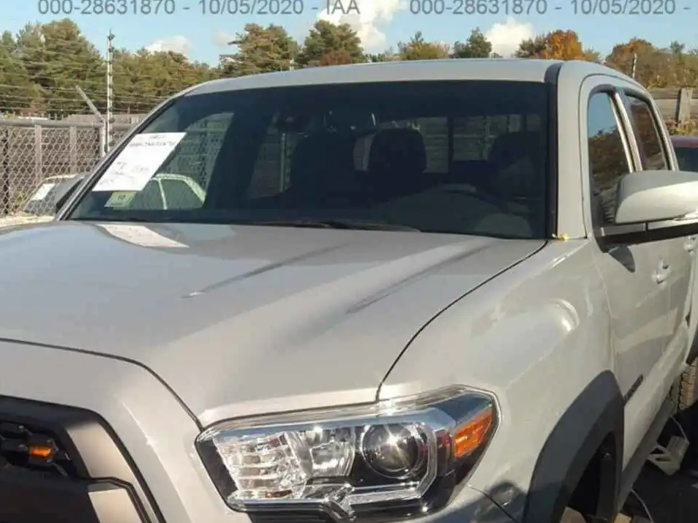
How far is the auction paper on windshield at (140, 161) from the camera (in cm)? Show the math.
Endpoints: (95, 190), (185, 133)
True span ≈ 38.0 cm
Apparent span = √((185 - 95)² + (190 - 133)²) = 107 px
Focal length ≈ 1070 px
Distance = focal length × true span / apparent span = 1070 × 38.0 / 107 = 380.0 cm
